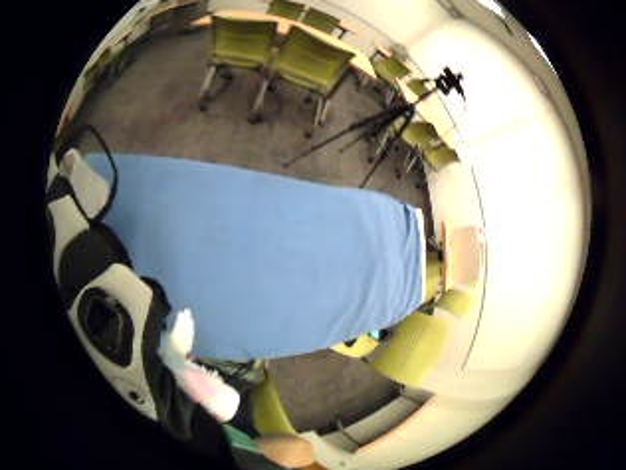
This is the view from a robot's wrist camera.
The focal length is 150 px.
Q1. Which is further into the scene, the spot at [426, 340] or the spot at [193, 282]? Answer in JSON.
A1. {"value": "spot at [426, 340]"}

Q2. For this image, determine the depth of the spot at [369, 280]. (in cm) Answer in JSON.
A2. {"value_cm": 44.2}

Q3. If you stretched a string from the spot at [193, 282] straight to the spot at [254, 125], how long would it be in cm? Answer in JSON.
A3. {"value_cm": 136.6}

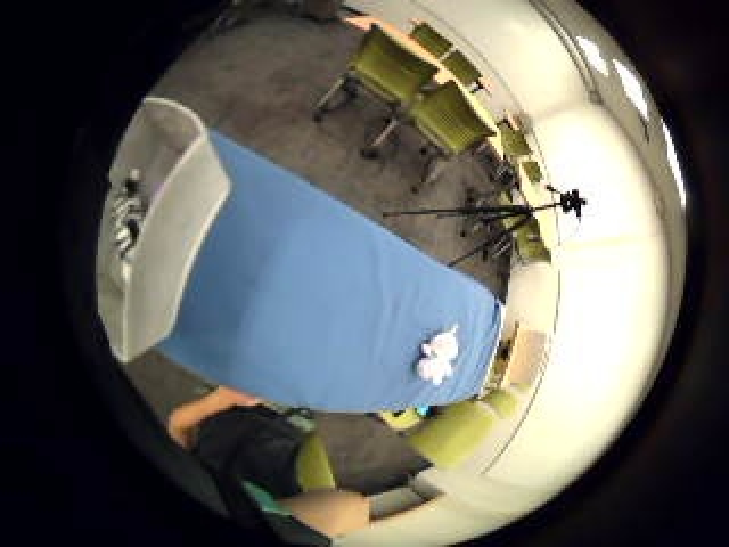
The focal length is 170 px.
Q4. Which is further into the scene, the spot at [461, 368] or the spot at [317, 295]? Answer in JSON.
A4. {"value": "spot at [461, 368]"}

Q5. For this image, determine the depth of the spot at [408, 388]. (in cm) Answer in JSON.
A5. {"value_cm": 42.1}

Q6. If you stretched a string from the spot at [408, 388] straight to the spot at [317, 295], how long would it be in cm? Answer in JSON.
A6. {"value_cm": 38.6}

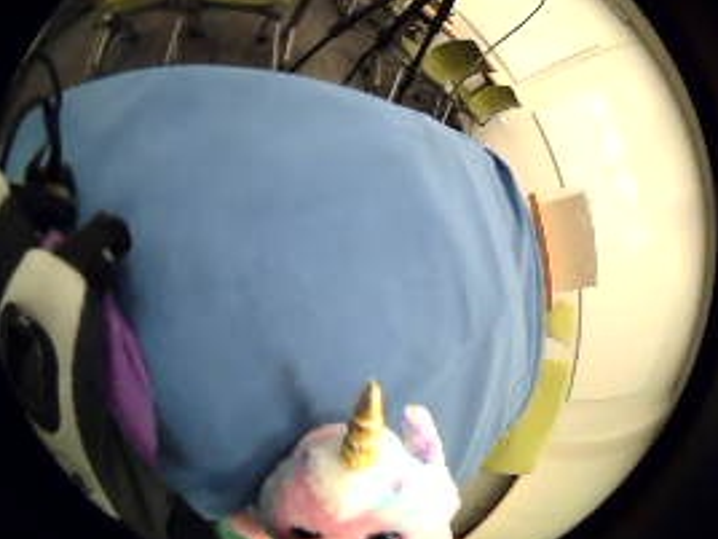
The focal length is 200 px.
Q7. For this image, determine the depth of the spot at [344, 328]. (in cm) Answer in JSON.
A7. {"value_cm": 8.9}

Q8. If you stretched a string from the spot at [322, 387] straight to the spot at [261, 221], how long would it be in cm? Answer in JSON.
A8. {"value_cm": 7.5}

